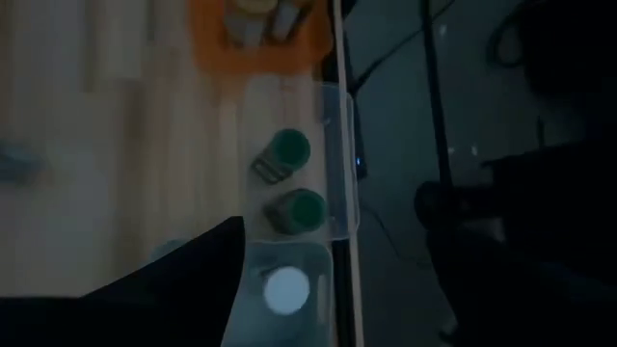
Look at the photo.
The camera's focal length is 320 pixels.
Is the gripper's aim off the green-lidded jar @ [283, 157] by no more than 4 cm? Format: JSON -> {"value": false}
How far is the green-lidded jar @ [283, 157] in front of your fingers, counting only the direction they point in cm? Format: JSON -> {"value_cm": 22.2}
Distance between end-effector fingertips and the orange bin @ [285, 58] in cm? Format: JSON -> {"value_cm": 39.9}
